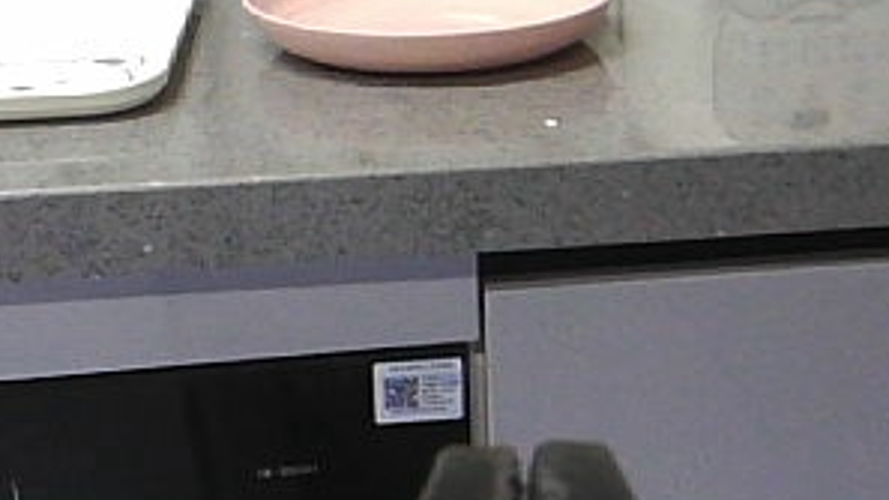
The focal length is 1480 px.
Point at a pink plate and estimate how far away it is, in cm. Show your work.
Location: (390, 7)
Edges: (249, 10), (606, 10)
Size in pixels = 606 - 249 = 357 px
True size: about 19.0 cm
Depth = focal length * true size / size in pixels = 1480 * 19.0 / 357 = 78.8 cm
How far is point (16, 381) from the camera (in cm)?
62.9
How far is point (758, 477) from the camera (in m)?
0.690
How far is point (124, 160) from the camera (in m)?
0.624
